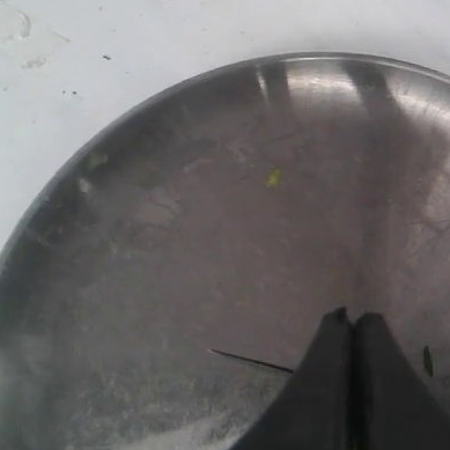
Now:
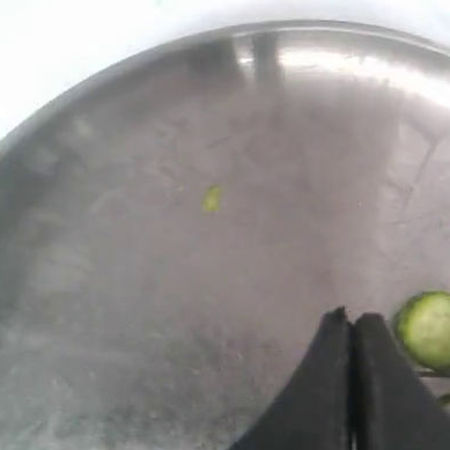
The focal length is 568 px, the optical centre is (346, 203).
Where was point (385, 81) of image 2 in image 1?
[424, 110]
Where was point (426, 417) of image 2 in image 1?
on the gripper
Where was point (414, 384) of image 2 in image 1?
on the gripper
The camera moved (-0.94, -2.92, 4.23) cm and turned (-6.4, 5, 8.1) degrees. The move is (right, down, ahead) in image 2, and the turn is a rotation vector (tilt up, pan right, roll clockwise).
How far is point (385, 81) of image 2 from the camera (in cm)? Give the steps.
In image 1: (424, 110)
Lens distortion: small
Without the rotation = (424, 110) rotated by (6.4, -5, -8.1) degrees = (357, 38)
Parallax in y = 38 - 81 = -43 px
Pixels from centre = 38 - 203 = -165 px
Depth = (focal length * move down - pixels from centre * move ahead) / parallax = (568 * (-2.92) - (-165) * 4.23) / (-43) = (-1658.56 - (-697.95)) / (-43) = -960.61 / (-43) = 22.3 cm
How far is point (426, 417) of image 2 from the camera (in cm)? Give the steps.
In image 1: it moves with the camera, so can't triangulate
Depth by eye ≈ 7.8 cm
